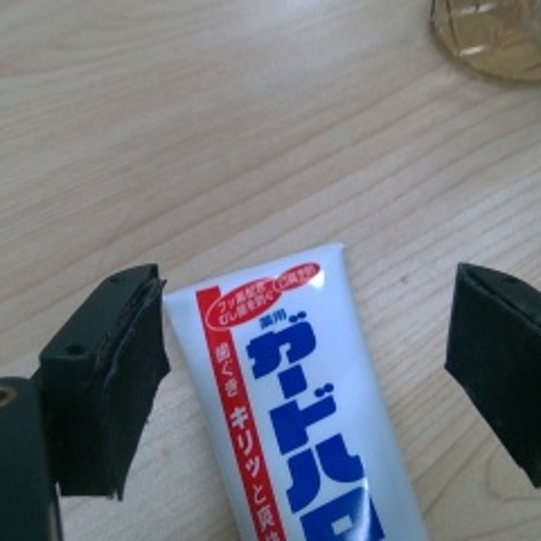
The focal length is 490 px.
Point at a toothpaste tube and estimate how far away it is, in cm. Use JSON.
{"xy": [267, 325], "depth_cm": 14.3}
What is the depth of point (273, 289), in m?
0.150
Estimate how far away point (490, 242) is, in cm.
17.1
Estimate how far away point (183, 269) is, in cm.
17.2
